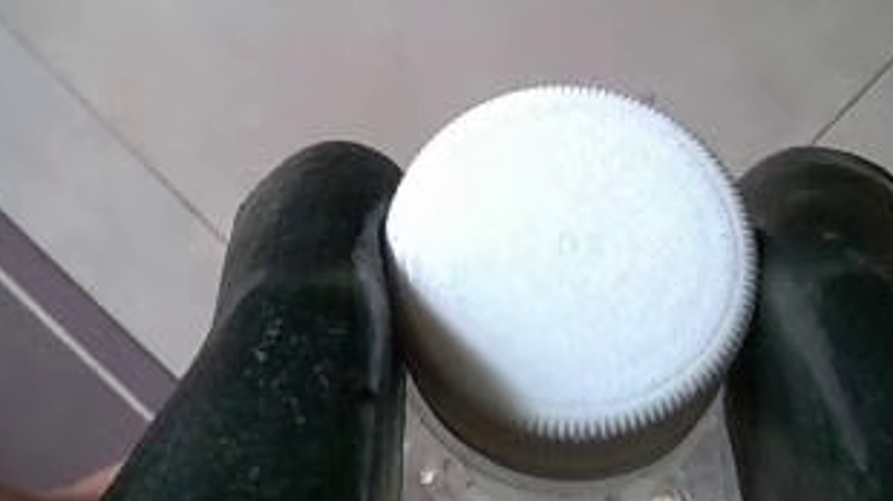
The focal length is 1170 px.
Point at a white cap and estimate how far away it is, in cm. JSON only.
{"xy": [571, 246], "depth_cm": 8.2}
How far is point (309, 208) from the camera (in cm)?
8.2
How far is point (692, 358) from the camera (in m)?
0.078
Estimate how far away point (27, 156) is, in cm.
71.7
